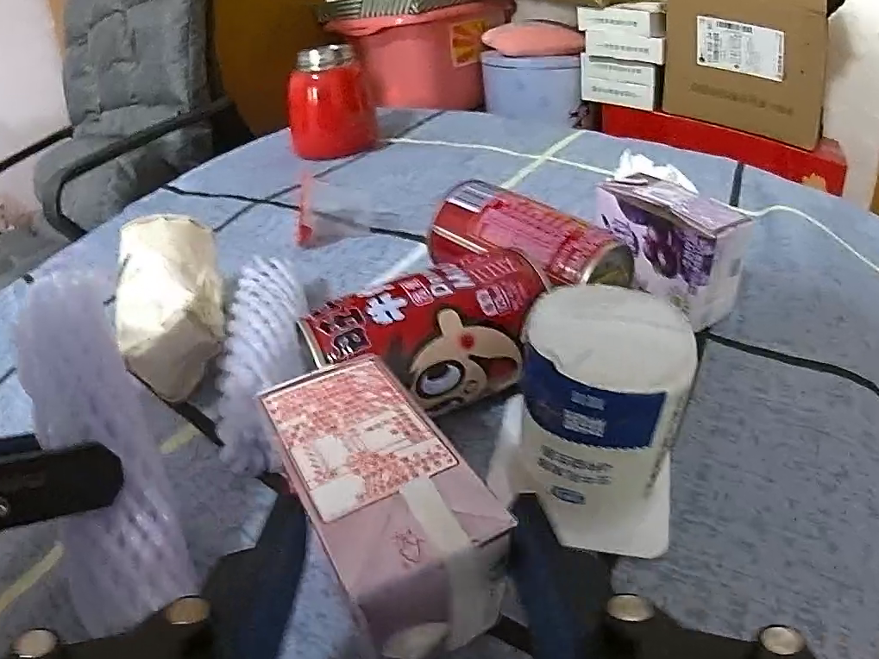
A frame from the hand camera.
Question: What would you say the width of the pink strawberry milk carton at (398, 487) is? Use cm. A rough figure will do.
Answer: I'd put it at 4 cm.

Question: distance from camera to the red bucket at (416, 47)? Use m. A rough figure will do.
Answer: Approximately 0.73 m.

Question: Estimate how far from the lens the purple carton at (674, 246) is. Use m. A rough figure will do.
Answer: Roughly 0.21 m from the viewpoint.

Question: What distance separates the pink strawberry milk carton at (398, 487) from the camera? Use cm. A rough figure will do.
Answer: It's roughly 11 cm from the lens.

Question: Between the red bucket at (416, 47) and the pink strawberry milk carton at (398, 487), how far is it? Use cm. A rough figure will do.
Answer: Approximately 83 cm.

